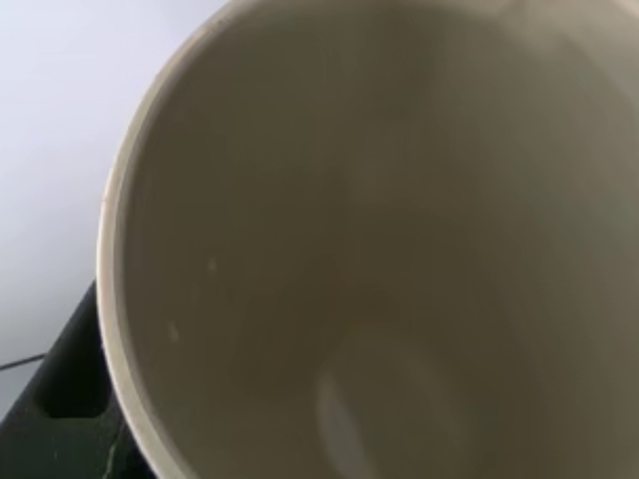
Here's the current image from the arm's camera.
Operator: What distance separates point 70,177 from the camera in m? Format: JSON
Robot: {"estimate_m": 0.365}
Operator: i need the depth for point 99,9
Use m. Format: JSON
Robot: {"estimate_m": 0.293}
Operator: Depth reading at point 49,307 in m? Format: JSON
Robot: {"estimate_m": 0.442}
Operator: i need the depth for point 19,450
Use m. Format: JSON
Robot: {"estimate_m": 0.075}
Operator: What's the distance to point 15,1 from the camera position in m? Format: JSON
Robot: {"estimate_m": 0.280}
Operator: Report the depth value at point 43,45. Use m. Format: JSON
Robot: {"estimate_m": 0.299}
